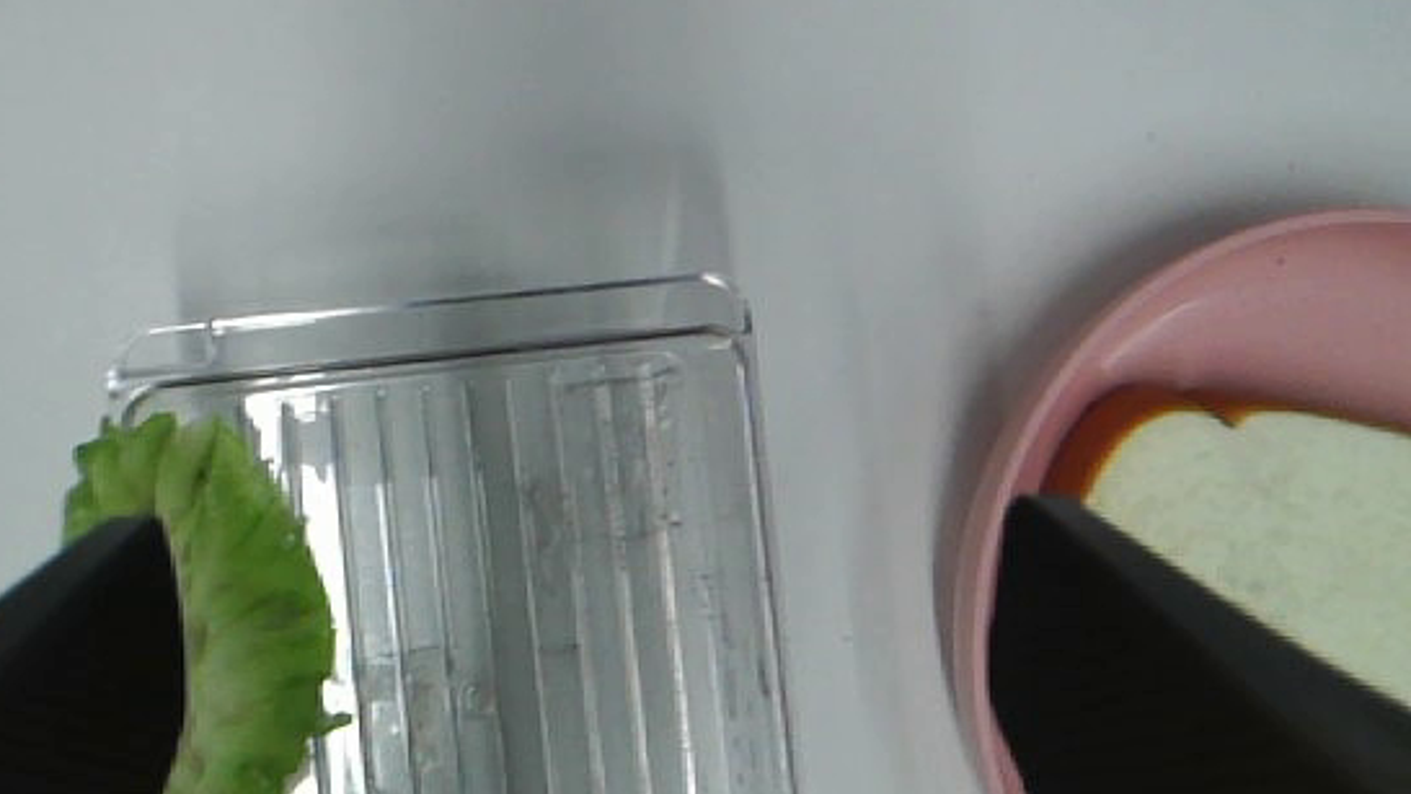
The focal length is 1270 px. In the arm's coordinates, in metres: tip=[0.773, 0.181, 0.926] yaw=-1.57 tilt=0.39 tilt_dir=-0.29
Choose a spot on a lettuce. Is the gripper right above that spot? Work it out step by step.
Lettuce: pixel (254, 596)
Going straight down, the gripper lands at: (467, 397)
Error right in the image ≈ -0.048 m
Error up in the image ≈ -0.044 m
Image right, in the arm's axes = (cos(yaw), sin(yaw)) = (cos(-1.57), sin(-1.57)) = (0.001, -1.000)
Image up, in the arm's axes = (-sin(yaw), cos(yaw)) = (1.000, 0.001)
Move = error right × image right + error up × image up = -0.048 × (0.001, -1.000) + (-0.044) × (1.000, 0.001) = (-0.044, 0.048) m
New position = tip + move = (0.773, 0.181) + (-0.044, 0.048) = (0.729, 0.229) m
Length of the move = √((-0.044)² + 0.048²) = 0.065 m
Lined up (within 0.02 m)? 0.065 ≥ 0.02, so no
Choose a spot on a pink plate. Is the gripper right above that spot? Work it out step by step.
Pink plate: pixel (1293, 306)
Going straight down, the gripper lands at: (467, 397)
Error right in the image ≈ 0.211 m
Error up in the image ≈ 0.027 m
Image right, in the arm's axes = (cos(yaw), sin(yaw)) = (cos(-1.57), sin(-1.57)) = (0.001, -1.000)
Image up, in the arm's axes = (-sin(yaw), cos(yaw)) = (1.000, 0.001)
Move = error right × image right + error up × image up = 0.211 × (0.001, -1.000) + 0.027 × (1.000, 0.001) = (0.027, -0.211) m
New position = tip + move = (0.773, 0.181) + (0.027, -0.211) = (0.800, -0.030) m
Length of the move = √(0.027² + (-0.211)²) = 0.213 m
Lined up (within 0.02 m)? 0.213 ≥ 0.02, so no
